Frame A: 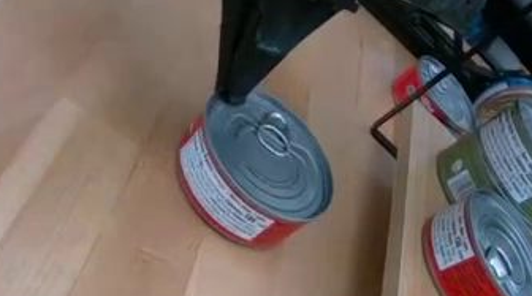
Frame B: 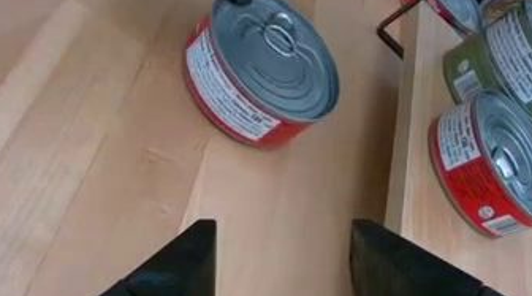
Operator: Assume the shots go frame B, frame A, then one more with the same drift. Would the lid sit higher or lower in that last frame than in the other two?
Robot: Lower
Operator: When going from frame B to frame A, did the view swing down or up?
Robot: Up
